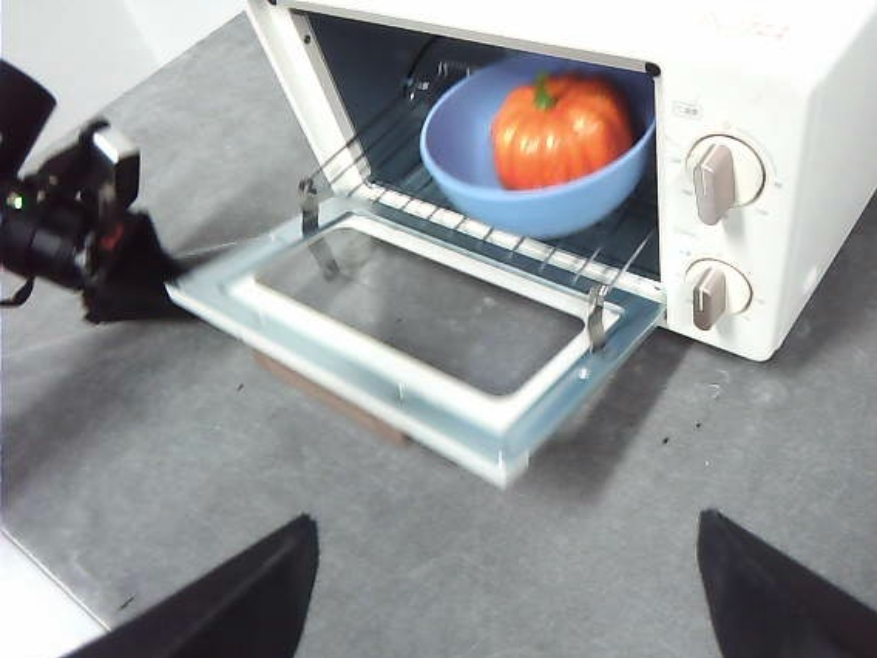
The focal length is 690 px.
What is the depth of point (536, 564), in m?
0.375
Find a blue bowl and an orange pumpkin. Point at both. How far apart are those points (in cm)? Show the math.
Blue bowl: at (454, 145), depth ≈ 42.6 cm
Orange pumpkin: at (561, 127), depth ≈ 37.3 cm
Offset in the image plane ≈ 6.1 cm
Depth offset = 42.6 - 37.3 = 5.3 cm
Straight-line distance = √(offset in the image plane² + depth offset²) = √(6.1² + 5.3²) = 8.1 cm
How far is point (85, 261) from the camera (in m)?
0.452
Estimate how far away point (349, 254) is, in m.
0.568
